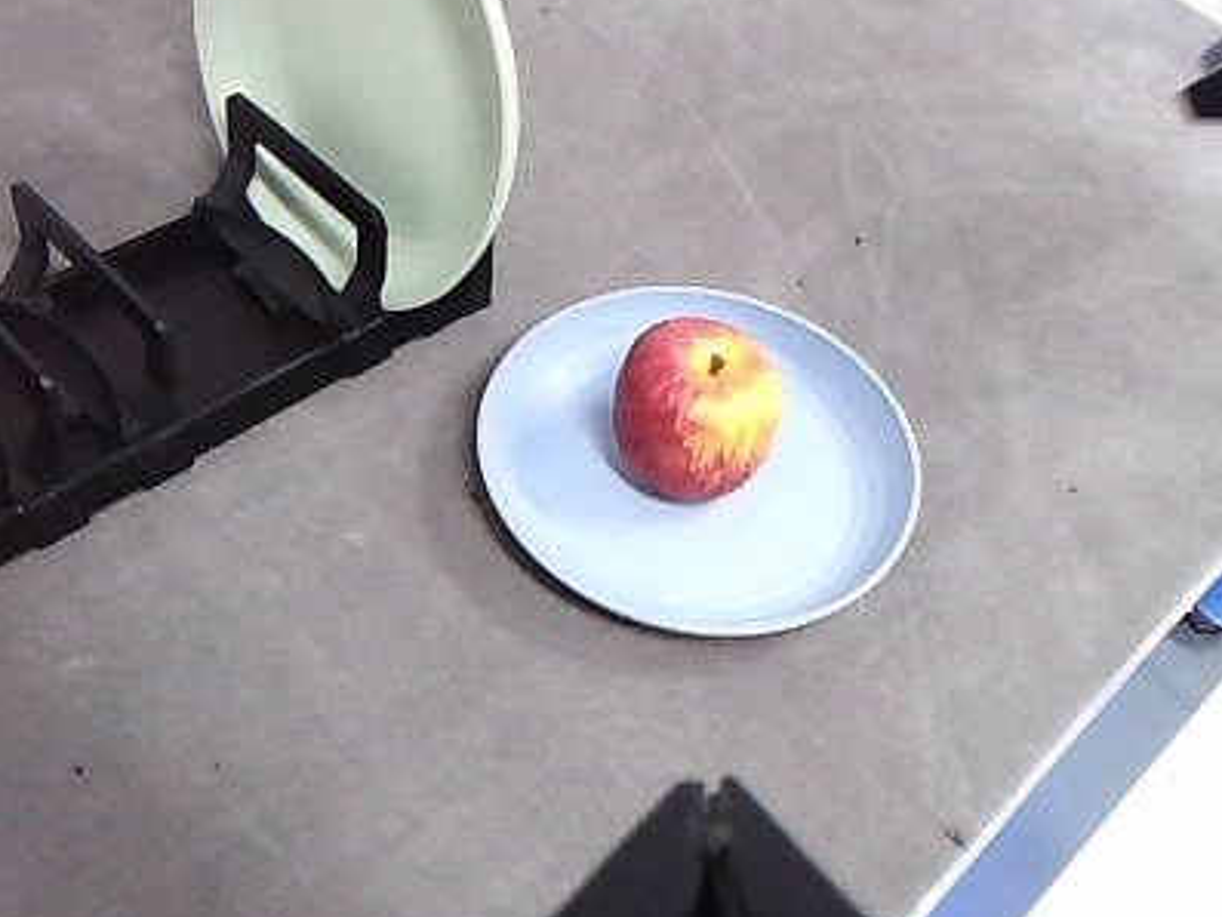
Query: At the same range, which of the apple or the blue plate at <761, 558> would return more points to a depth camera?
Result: The blue plate
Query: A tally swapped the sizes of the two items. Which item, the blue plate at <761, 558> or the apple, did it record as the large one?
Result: The apple
